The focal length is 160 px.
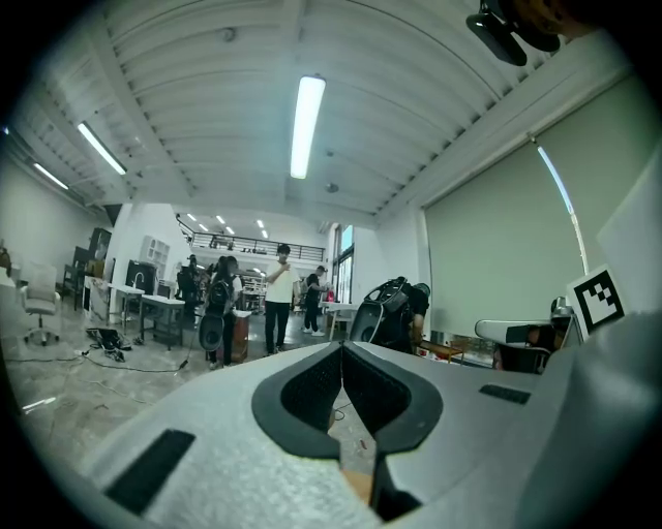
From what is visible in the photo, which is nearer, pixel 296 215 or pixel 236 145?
pixel 236 145

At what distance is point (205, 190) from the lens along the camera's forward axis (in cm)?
230.1

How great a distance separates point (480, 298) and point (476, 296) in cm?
5.3

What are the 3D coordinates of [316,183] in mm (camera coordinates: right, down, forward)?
(-332, -1302, 2328)

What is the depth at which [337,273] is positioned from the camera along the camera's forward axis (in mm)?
5309

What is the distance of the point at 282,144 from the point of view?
1582mm

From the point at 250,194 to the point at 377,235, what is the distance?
2581 mm

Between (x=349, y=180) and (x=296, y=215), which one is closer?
(x=349, y=180)

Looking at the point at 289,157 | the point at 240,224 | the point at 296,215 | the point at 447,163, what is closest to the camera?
the point at 447,163

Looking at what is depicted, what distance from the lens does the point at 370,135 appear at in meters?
1.445

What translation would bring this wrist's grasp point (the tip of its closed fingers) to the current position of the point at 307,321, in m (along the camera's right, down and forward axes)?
(-0.656, 1.219, 3.239)

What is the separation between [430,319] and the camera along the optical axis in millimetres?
1863

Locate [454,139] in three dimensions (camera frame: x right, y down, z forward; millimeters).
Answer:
(1356, -1444, 1262)

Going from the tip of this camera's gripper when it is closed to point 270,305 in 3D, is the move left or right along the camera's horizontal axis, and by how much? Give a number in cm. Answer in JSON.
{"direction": "left", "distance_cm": 98.0}

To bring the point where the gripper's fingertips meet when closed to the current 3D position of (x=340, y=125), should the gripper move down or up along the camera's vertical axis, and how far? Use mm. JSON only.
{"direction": "up", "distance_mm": 1539}

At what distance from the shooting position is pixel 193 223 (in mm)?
4401

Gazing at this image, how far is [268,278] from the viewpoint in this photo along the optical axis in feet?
6.944

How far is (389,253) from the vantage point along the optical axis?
2691mm

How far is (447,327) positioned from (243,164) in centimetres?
350.0

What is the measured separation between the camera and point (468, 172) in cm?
132.4

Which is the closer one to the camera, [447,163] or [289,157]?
[447,163]

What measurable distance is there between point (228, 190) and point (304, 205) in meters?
1.486

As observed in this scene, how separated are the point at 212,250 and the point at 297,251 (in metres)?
3.001

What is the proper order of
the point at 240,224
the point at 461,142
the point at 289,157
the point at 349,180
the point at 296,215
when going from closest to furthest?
1. the point at 461,142
2. the point at 289,157
3. the point at 349,180
4. the point at 296,215
5. the point at 240,224

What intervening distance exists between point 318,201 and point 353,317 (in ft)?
7.688

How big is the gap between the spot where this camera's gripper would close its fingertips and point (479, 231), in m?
2.029

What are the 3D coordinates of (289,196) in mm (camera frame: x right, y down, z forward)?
(-879, -1257, 2695)
